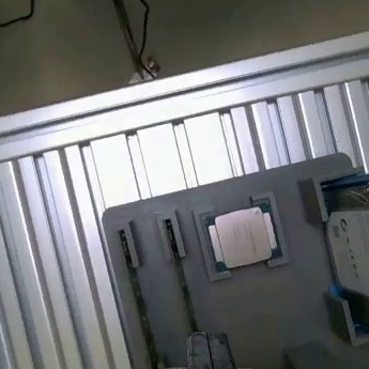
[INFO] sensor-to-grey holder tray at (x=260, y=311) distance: 334 mm
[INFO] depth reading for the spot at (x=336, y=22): 1219 mm
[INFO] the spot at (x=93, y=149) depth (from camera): 349 mm
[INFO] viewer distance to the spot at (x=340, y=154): 347 mm
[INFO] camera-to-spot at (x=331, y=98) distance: 357 mm
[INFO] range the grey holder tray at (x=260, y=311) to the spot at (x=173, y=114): 176 mm
